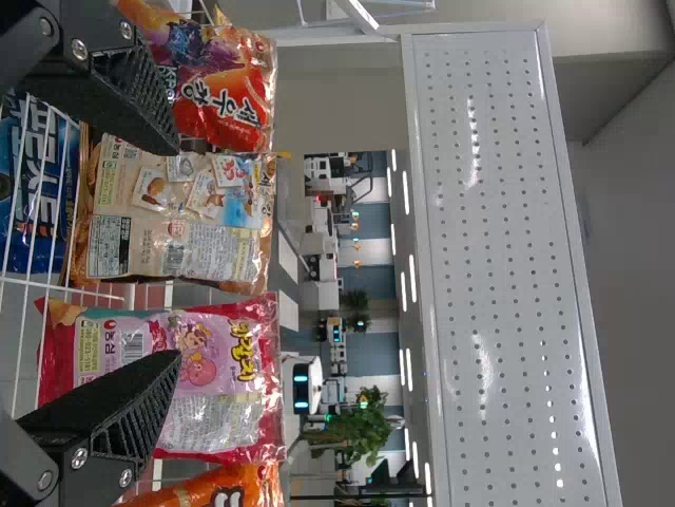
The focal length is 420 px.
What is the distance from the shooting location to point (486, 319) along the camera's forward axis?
463mm

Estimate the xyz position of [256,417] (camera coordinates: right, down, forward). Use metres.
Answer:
(-0.086, 0.168, 0.416)

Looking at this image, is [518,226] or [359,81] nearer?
[518,226]

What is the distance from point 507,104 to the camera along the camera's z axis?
0.511 meters

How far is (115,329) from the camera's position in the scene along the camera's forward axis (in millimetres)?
363

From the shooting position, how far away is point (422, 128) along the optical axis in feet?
1.665

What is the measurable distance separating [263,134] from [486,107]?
275mm

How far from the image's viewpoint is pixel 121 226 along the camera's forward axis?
39.3 cm

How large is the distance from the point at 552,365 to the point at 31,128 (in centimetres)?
59.7

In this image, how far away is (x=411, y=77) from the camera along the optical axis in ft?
1.709

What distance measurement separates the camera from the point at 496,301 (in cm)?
46.6

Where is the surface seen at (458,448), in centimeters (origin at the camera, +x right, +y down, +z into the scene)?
(12.2, 20.8, 43.5)

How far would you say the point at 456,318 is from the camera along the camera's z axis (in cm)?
46.5

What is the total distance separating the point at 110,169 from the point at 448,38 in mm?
432

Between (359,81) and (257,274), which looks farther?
(359,81)

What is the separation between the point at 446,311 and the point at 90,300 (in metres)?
0.379

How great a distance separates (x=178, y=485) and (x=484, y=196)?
44.2 cm

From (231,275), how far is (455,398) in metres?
0.276

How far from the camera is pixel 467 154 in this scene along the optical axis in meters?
0.499

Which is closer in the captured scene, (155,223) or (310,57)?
(155,223)

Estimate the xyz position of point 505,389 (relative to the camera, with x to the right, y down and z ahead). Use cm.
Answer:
(17.6, 14.9, 44.6)
